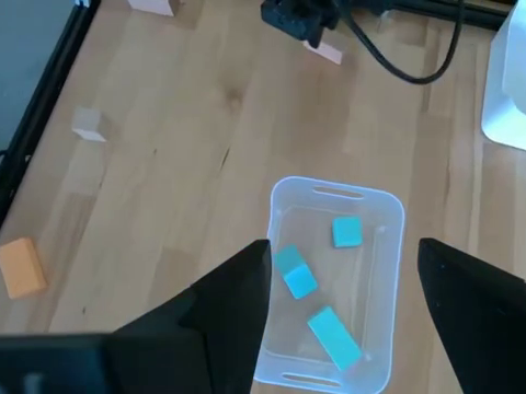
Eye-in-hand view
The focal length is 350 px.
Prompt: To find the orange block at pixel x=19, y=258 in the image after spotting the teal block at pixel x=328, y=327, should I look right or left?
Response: left

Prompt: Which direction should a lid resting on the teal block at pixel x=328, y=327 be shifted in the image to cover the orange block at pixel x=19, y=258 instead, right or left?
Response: left

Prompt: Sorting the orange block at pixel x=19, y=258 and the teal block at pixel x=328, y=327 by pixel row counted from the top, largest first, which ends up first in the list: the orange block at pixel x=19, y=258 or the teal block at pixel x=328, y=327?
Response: the teal block

